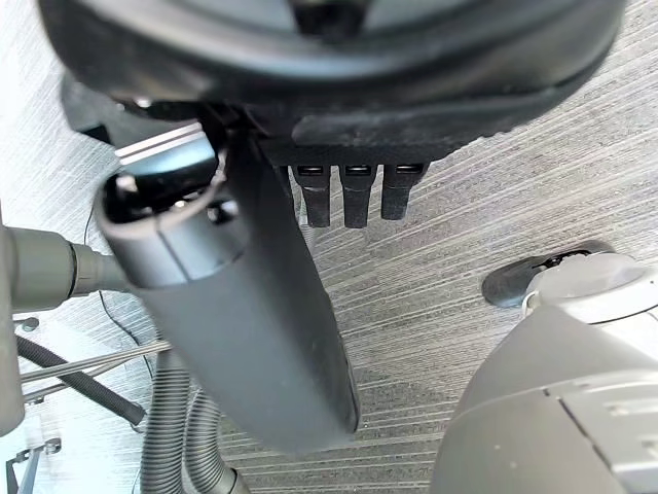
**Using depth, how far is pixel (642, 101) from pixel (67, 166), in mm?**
1669 mm

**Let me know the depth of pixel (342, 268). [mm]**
700 mm

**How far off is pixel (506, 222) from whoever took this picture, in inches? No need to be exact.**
22 in

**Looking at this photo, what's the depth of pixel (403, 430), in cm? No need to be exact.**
64 cm

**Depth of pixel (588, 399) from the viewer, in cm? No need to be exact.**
10 cm

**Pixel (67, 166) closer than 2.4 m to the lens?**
yes

